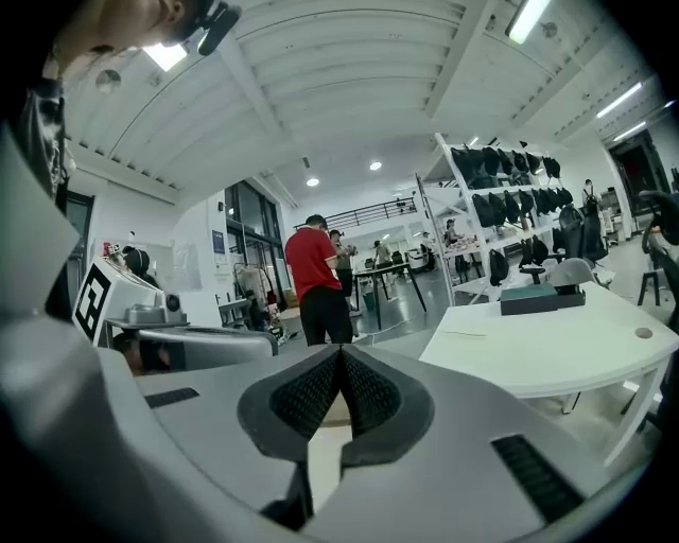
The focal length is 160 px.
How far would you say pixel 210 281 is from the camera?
2392 mm

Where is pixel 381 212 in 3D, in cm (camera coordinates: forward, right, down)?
(583.4, 151.9, -209.8)

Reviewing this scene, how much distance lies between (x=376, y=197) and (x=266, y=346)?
21.688 ft

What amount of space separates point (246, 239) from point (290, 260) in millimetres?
3796

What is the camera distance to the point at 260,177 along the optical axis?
4915mm

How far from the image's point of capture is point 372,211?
19.297ft

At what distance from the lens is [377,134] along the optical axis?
5.425 ft

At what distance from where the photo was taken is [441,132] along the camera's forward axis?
64.17 inches

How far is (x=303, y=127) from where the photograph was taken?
1512 mm

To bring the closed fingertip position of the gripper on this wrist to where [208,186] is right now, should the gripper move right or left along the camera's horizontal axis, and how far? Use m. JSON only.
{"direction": "left", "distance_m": 1.893}

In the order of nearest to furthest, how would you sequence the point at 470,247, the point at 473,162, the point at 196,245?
1. the point at 473,162
2. the point at 470,247
3. the point at 196,245

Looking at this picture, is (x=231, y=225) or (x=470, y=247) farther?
(x=231, y=225)

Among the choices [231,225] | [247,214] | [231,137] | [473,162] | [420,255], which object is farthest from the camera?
[420,255]

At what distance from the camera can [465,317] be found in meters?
0.63

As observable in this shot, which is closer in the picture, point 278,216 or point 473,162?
point 473,162

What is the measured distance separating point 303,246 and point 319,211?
540.9 cm

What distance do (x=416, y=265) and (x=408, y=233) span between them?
3.960 feet

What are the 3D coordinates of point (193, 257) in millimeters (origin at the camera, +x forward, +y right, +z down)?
(2092, -2413, -176)

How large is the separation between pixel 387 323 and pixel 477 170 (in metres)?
1.99

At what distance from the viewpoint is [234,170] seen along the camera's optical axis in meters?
1.71

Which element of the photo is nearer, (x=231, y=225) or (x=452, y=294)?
(x=452, y=294)

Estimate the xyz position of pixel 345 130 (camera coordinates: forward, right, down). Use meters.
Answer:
(1.583, 0.048, -1.635)

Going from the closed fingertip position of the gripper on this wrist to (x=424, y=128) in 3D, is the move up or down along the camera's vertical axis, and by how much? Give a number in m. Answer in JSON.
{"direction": "up", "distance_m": 1.924}

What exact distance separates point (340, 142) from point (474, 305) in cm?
213.6

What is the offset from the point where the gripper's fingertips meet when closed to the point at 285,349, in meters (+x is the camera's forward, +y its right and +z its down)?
(1.967, -0.775, 1.101)

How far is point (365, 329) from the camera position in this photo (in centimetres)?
212.5

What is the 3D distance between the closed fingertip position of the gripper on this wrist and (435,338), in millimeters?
641
